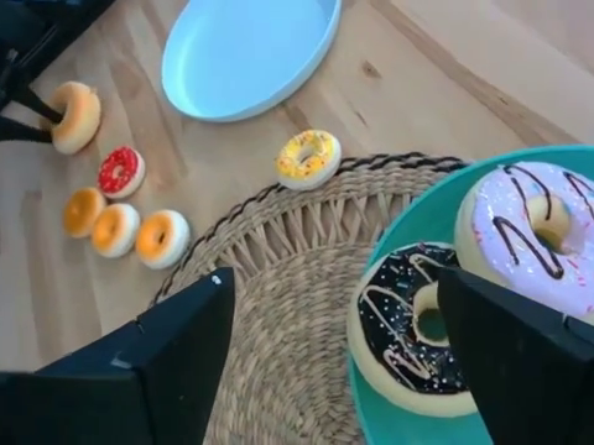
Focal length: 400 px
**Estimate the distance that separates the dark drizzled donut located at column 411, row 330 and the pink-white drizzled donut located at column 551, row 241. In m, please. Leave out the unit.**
0.073

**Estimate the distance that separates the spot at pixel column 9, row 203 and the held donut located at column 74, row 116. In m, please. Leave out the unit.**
0.143

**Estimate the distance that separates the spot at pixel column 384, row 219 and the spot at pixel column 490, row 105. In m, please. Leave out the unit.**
0.100

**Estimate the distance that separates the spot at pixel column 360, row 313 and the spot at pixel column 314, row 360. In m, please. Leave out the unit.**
0.072

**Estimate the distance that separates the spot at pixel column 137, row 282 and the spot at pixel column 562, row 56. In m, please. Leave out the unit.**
0.348

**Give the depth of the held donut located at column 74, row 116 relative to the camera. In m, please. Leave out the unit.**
0.428

